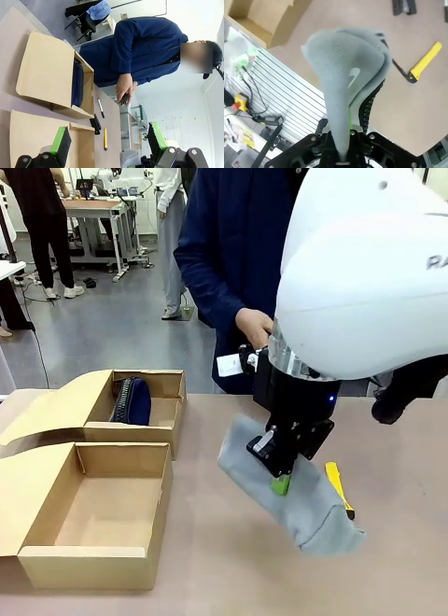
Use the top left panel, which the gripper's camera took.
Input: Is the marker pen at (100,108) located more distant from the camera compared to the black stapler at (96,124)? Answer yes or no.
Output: yes
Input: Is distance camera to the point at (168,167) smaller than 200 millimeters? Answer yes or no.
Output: yes
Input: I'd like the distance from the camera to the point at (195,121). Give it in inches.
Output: ~127.9 inches
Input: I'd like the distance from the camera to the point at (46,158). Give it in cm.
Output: ~8.3 centimeters
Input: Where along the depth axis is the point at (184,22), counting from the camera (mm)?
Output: ~2512 millimeters
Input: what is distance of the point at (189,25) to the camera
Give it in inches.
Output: ~99.8 inches
